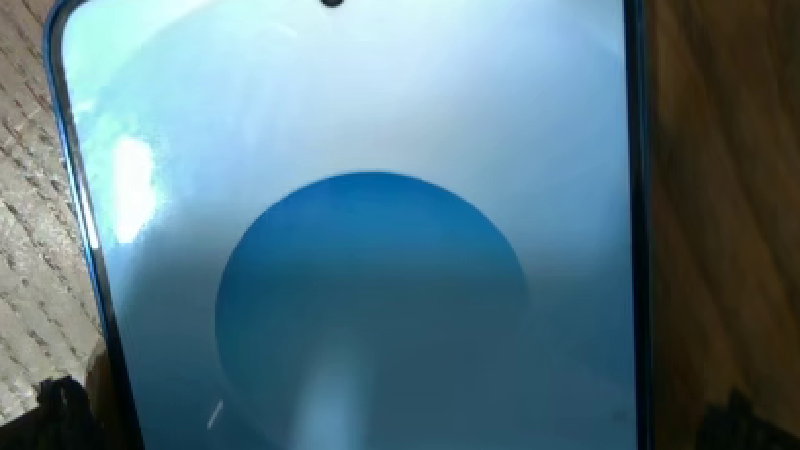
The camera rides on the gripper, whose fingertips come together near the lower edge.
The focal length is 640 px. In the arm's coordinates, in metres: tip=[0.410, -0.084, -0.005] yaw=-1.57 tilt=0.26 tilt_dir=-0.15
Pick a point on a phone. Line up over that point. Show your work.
Phone: at (349, 112)
Going straight down, the gripper lands at: (389, 445)
Gap right in the image ≈ -0.006 m
Gap up in the image ≈ 0.049 m
Image right, in the arm's axes = (cos(yaw), sin(yaw)) = (cos(-1.57), sin(-1.57)) = (0.001, -1.000)
Image up, in the arm's axes = (-sin(yaw), cos(yaw)) = (1.000, 0.001)
Move = gap right × image right + gap up × image up = -0.006 × (0.001, -1.000) + 0.049 × (1.000, 0.001) = (0.049, 0.006) m
New position = tip + move = (0.410, -0.084) + (0.049, 0.006) = (0.459, -0.078) m
Length of the move = √(0.049² + 0.006²) = 0.049 m
Already lined up (within 0.02 m)? 0.049 ≥ 0.02, so no
